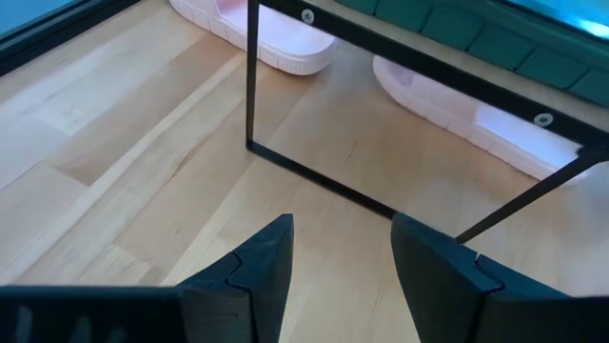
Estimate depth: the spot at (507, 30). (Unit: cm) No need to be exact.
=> ~14 cm
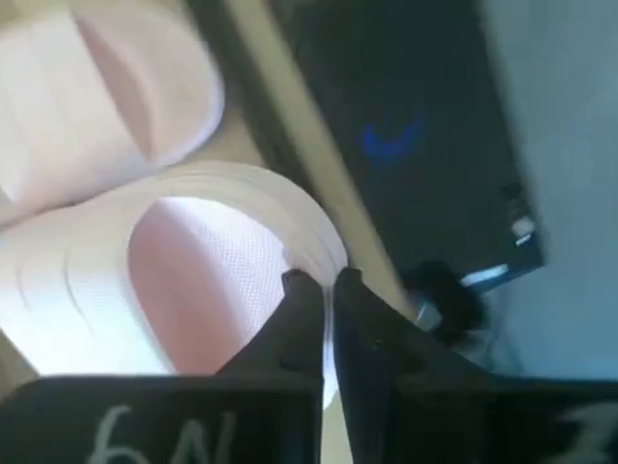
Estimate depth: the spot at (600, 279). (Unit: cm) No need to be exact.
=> ~80 cm
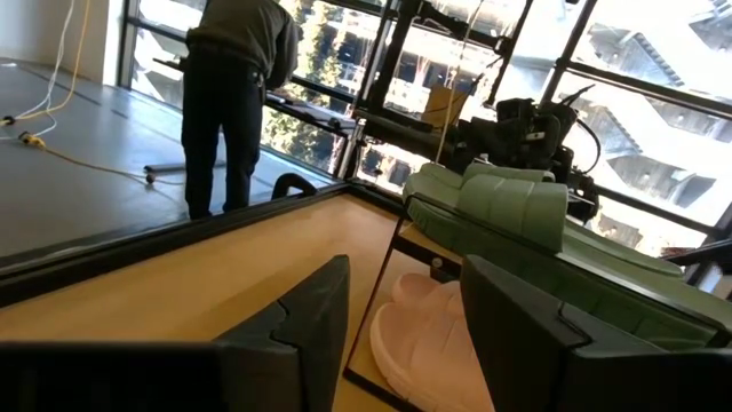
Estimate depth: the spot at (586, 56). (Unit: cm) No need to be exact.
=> ~286 cm
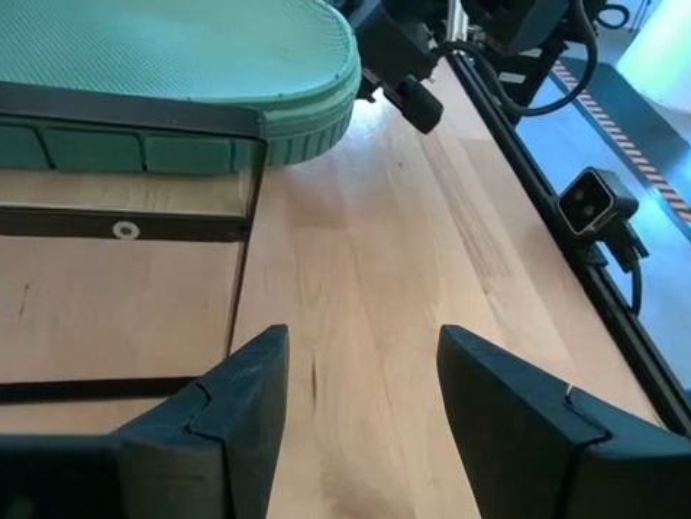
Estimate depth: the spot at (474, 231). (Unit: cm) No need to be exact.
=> ~40 cm
